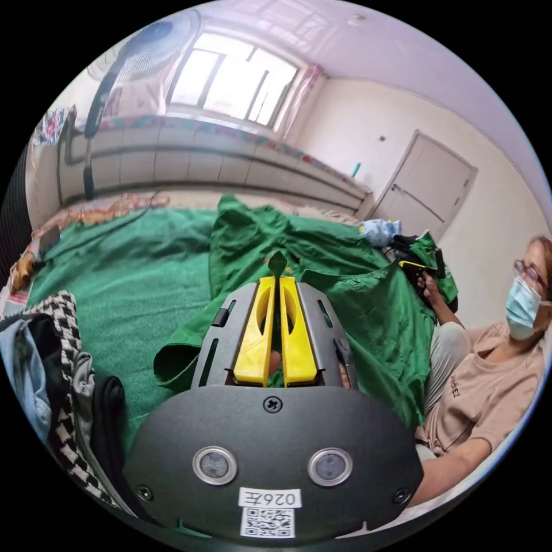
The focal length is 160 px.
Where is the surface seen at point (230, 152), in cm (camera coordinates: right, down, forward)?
(-37.2, -101.0, 100.7)

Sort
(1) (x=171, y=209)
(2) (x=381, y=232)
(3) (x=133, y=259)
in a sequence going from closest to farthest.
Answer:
(3) (x=133, y=259), (1) (x=171, y=209), (2) (x=381, y=232)

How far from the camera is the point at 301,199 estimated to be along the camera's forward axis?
1.863 m

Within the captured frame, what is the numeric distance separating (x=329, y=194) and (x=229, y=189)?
59.14 inches

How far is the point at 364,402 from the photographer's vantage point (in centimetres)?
4.4

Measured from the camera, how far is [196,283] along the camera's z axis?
0.325m

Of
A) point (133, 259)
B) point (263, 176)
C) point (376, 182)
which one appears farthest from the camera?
point (376, 182)

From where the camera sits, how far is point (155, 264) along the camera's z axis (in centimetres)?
32.4

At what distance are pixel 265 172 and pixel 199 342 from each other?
1574 millimetres

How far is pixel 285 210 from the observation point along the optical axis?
86.2 cm

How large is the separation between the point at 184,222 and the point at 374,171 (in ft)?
11.532

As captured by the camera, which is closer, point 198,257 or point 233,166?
point 198,257

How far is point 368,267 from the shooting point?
26.67 inches

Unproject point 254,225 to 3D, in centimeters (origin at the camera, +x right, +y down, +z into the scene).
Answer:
(-7.6, -18.5, 51.4)

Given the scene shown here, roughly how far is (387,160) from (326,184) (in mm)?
1760

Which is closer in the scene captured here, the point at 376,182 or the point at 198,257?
the point at 198,257

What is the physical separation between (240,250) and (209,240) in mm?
101

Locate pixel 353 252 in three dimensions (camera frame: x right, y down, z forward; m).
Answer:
(0.376, -0.143, 0.743)

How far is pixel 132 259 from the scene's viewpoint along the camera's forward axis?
300 millimetres

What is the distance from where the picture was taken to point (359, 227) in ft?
3.890

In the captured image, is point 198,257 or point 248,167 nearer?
point 198,257

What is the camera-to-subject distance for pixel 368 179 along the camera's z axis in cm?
252.0

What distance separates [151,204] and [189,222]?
0.244m
